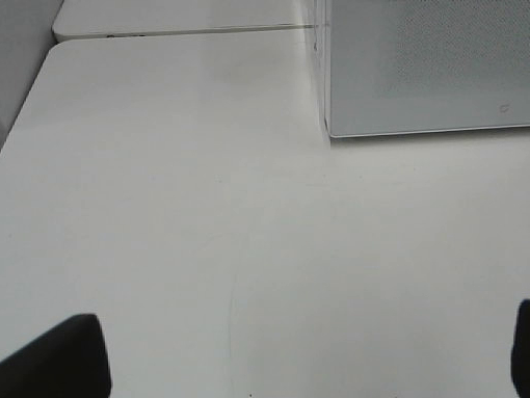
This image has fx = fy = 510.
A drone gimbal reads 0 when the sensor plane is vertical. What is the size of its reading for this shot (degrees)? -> 46 deg
